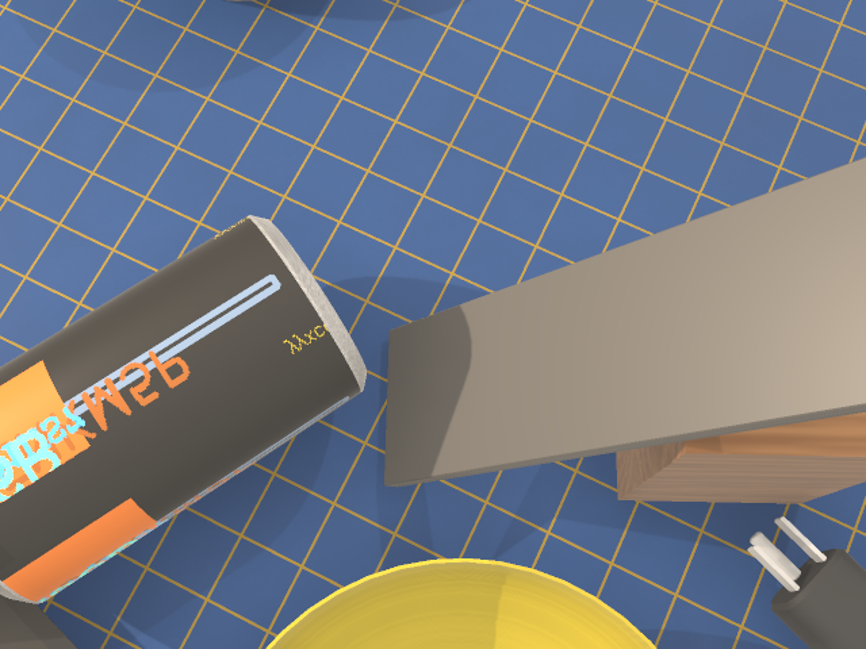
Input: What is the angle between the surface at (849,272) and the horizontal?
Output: 52 deg
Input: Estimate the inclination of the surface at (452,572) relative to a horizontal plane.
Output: 64 deg
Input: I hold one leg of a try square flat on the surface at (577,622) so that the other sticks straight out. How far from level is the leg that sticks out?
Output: 40 deg
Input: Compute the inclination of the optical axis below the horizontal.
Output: 73 deg
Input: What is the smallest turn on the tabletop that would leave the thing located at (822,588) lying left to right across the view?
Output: 46 deg
